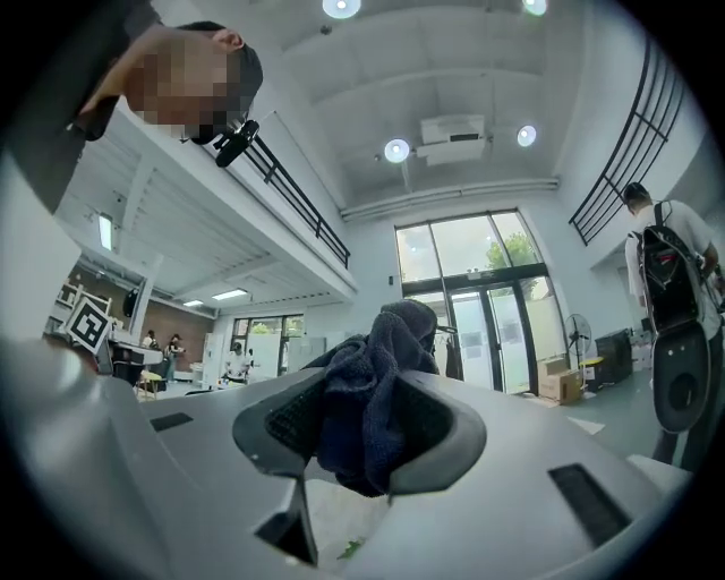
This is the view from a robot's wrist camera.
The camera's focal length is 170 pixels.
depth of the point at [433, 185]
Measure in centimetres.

Approx. 401.5 cm

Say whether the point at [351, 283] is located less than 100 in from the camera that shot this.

Nope

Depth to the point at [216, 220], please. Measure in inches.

Approx. 63.1 in

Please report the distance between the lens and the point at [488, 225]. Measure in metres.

Approx. 3.620 m

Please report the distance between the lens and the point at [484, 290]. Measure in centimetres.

Approx. 315.8 cm

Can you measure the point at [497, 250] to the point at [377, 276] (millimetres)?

Approx. 2917 mm

